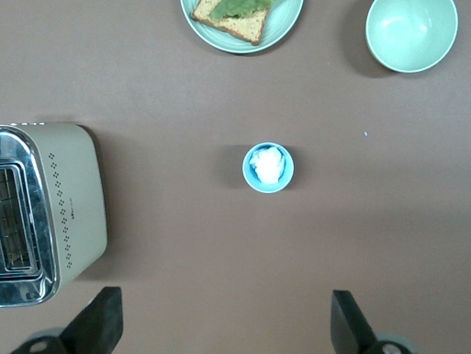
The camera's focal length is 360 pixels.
**Question:** How far must you still advance to be level with the toaster at x=32, y=211 in millimetres? Write None for anything that's not in the picture.
**Answer:** About 302 millimetres.

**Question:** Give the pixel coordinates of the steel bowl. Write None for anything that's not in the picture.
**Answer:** None

